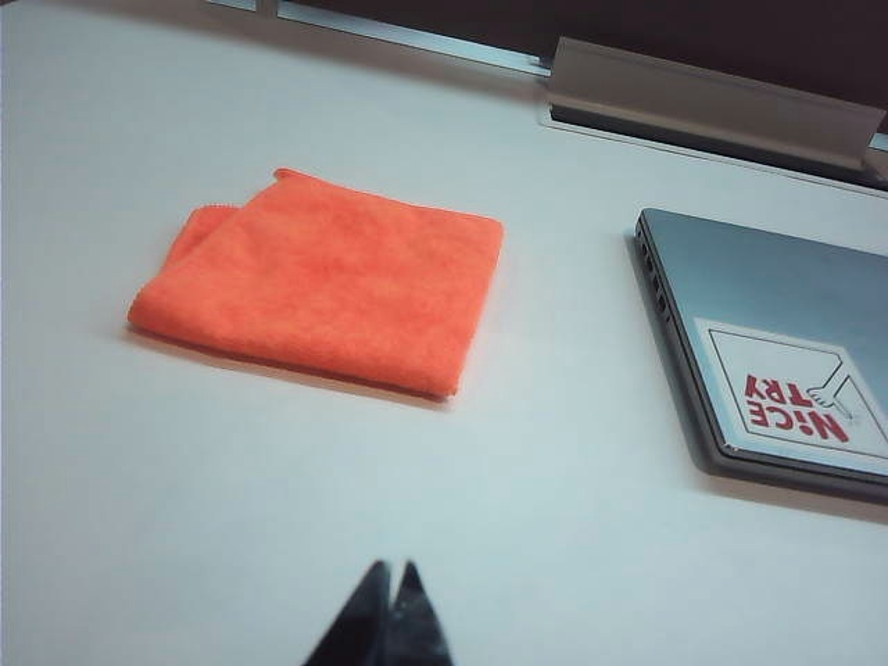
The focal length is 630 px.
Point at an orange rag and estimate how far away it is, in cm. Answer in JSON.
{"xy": [322, 276], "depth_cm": 33.3}
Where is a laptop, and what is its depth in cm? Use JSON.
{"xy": [774, 319], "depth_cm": 37.2}
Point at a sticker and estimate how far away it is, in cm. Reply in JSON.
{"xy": [791, 389], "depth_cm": 32.4}
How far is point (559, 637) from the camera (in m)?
0.220
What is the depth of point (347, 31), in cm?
71.1
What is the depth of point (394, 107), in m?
0.566
